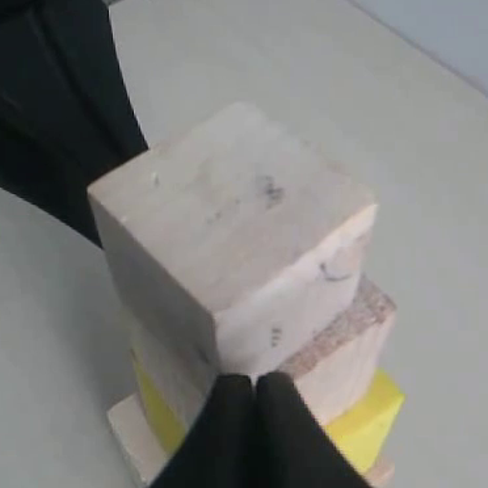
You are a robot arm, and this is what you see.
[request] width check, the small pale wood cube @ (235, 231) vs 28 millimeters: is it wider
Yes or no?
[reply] yes
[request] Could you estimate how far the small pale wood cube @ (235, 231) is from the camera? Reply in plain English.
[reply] Along the camera's viewing axis, the small pale wood cube @ (235, 231) is 4.5 inches out.
